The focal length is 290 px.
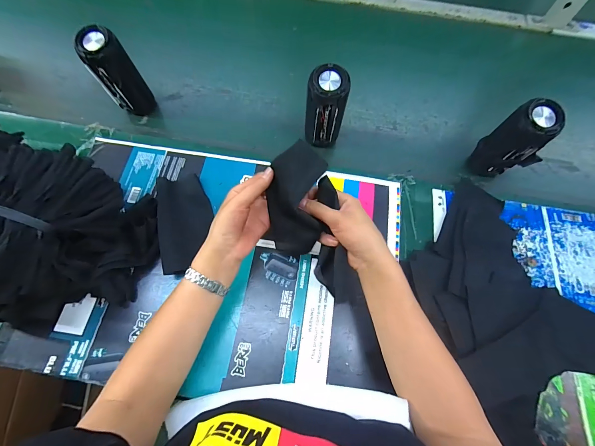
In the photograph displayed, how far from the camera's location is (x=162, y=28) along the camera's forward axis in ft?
1.977

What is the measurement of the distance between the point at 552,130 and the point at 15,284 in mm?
694

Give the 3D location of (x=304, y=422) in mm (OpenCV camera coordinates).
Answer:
(6, 193, 275)

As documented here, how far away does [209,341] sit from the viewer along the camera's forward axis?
1.314 ft

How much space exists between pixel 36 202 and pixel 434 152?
607mm

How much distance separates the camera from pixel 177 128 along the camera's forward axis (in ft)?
1.804

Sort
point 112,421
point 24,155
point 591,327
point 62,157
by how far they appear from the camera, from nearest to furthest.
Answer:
point 112,421 < point 24,155 < point 62,157 < point 591,327

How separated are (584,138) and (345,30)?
1.760 feet

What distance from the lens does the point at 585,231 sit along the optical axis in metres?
0.477

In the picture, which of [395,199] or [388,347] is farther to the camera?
[395,199]

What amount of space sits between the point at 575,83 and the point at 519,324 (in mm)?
525

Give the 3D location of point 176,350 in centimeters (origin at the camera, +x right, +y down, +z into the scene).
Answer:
(-14.1, 14.8, 33.3)

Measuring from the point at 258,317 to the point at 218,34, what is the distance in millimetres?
590

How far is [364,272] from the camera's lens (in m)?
0.358

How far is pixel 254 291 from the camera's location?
0.434 metres

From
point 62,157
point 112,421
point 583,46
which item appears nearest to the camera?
point 112,421

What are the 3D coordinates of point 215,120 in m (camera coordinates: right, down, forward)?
(-0.162, -0.202, 0.563)

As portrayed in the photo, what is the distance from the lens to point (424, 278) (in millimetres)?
414

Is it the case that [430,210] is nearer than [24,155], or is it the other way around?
[24,155]

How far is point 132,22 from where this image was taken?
23.58 inches

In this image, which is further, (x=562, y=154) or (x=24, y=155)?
(x=562, y=154)

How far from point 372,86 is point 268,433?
599 mm

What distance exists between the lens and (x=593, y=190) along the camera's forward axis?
0.522 meters
